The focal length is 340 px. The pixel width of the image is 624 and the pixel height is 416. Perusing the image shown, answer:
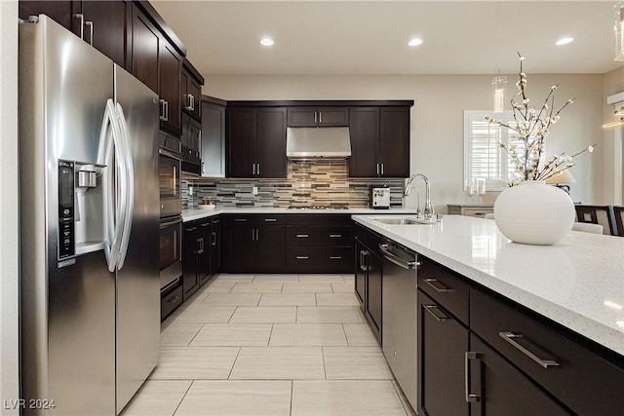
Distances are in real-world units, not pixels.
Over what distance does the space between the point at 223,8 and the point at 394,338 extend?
3372 mm

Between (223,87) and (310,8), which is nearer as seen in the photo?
(310,8)

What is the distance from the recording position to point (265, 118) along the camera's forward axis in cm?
488

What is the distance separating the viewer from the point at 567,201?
4.38 ft

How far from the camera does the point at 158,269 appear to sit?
207 centimetres

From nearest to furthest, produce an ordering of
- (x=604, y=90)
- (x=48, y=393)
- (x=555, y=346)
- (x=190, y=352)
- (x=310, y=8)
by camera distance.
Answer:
(x=555, y=346)
(x=48, y=393)
(x=190, y=352)
(x=310, y=8)
(x=604, y=90)

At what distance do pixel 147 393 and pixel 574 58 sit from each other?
20.1ft

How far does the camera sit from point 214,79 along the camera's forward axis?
17.3 feet

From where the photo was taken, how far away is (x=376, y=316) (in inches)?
95.9

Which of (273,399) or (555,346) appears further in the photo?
(273,399)

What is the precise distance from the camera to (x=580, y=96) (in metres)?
5.30

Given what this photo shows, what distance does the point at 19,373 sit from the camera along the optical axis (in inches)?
45.3

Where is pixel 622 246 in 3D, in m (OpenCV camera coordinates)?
(1.25, 0.16, 1.38)

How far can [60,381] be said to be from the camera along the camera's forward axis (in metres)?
1.22

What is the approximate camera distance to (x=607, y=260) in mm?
1073

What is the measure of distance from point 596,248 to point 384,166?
3677 millimetres

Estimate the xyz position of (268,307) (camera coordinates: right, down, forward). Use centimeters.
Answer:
(-42, 97, 335)

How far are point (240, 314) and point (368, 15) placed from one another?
3.22 metres

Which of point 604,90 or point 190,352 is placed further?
point 604,90

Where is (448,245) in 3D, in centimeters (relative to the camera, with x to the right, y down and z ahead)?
(55, 15, 137)

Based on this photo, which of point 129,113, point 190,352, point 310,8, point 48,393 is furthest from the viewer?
point 310,8

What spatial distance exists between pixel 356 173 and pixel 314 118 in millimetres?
992

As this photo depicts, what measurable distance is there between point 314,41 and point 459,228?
3049mm
